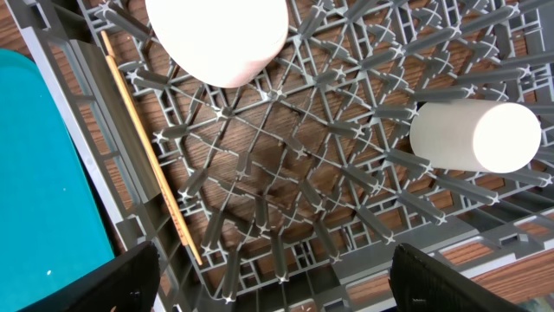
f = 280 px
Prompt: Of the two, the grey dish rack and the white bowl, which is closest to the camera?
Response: the white bowl

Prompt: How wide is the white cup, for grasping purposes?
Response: ~6.2 cm

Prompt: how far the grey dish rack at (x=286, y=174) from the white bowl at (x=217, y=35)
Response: ~17.9 cm

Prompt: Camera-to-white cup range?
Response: ~22.3 cm

